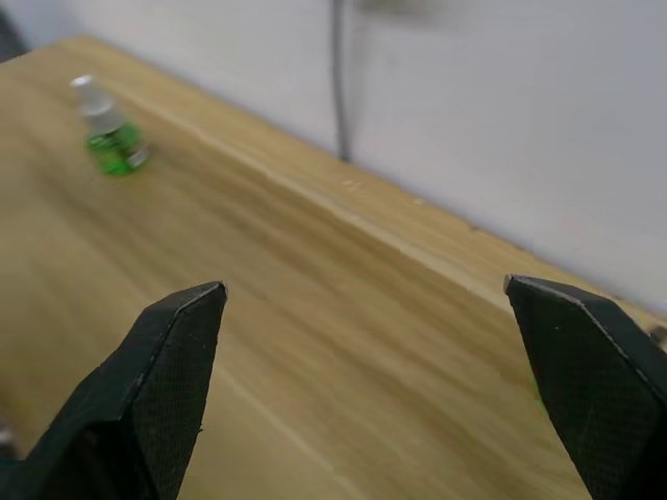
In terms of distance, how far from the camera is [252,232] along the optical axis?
28.5 cm

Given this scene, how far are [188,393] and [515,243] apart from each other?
27.3 centimetres

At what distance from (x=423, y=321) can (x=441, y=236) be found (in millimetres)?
68

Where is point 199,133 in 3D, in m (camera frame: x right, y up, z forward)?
(-0.117, 0.103, 0.361)

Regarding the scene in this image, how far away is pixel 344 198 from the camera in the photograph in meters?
0.304

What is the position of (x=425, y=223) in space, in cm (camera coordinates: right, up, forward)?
(6.6, 1.8, 28.6)

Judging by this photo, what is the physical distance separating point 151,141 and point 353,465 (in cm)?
30.9

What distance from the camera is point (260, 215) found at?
0.971 ft

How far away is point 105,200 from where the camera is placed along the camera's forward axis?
313 millimetres

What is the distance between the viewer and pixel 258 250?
27.6 centimetres

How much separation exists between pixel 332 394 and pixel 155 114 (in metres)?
0.315

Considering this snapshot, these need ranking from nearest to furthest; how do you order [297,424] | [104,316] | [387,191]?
[297,424] → [104,316] → [387,191]

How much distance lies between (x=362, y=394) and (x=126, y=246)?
19.1cm

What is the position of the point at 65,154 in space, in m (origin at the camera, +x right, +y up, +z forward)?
(-0.233, 0.083, 0.352)

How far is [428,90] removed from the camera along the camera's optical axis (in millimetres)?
266

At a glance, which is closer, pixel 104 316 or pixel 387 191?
pixel 104 316

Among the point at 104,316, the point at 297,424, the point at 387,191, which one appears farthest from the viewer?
the point at 387,191

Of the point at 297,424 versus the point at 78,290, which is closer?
the point at 297,424

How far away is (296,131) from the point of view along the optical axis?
15.02 inches

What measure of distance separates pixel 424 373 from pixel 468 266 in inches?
3.18

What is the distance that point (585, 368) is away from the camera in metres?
0.072

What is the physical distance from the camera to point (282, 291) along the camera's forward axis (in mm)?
255
